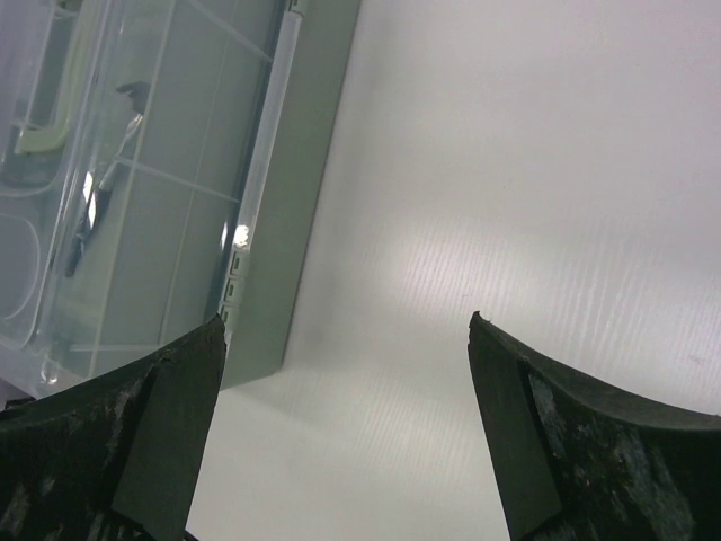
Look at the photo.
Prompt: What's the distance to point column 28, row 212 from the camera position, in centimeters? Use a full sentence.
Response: The distance between the lens and point column 28, row 212 is 25.2 cm.

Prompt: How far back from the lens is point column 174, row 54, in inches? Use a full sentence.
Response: The camera is separated from point column 174, row 54 by 10.2 in.

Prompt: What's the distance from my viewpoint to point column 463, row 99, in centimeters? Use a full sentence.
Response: In this image, the depth of point column 463, row 99 is roughly 37.0 cm.

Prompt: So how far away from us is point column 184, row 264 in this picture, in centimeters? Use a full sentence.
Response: The distance from the camera to point column 184, row 264 is 28.7 cm.

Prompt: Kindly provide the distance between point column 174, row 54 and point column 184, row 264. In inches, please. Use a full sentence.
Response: The 3D distance between point column 174, row 54 and point column 184, row 264 comes to 5.0 in.

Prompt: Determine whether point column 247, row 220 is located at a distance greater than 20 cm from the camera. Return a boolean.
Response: True

